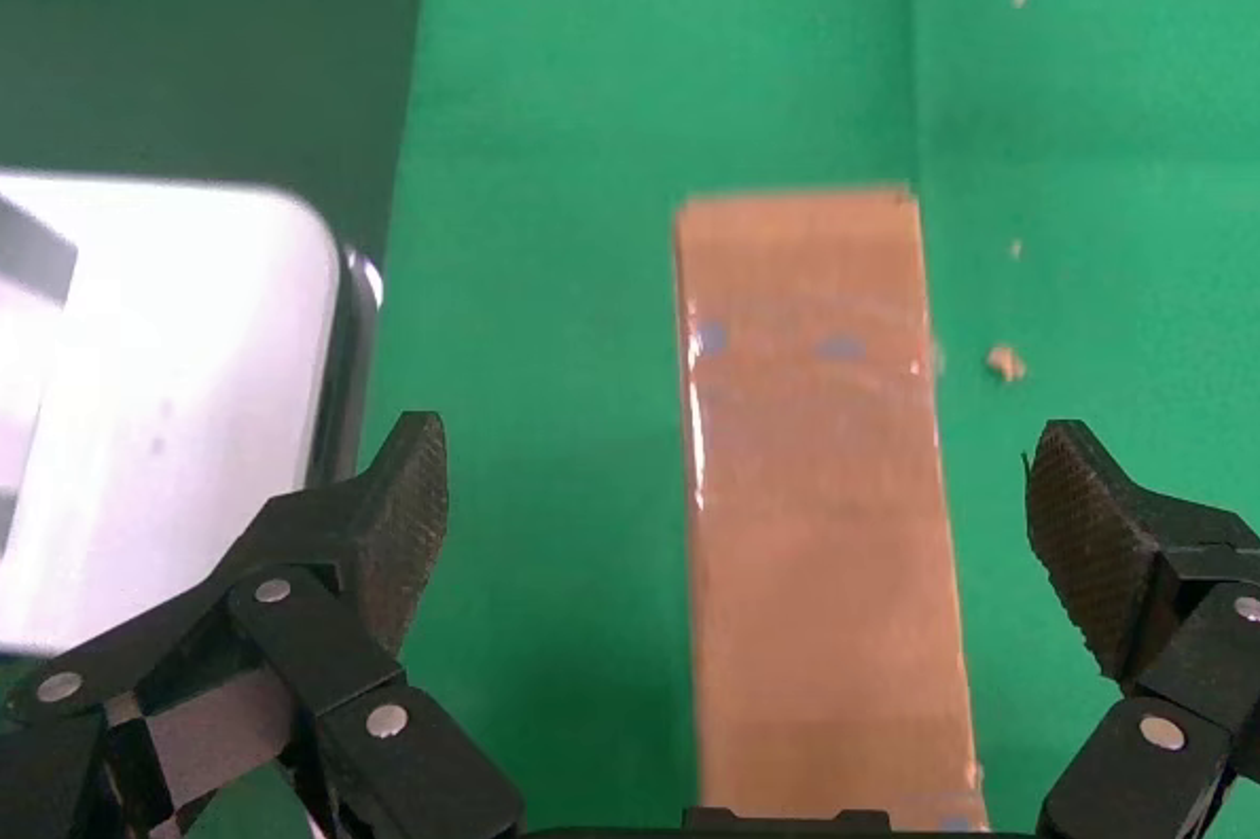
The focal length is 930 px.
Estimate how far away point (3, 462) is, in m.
0.77
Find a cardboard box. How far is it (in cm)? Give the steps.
Position in the image: (833, 708)
Endpoints: (690, 524), (945, 506)
Size in the image = sqrt((945 - 690)^2 + (524 - 506)^2) = 256 px
Physical size ≈ 4.9 cm
Depth = focal length * physical size / size in the image = 930 * 4.9 / 256 = 17.8 cm
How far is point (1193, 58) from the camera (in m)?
0.45
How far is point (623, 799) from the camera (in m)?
0.40
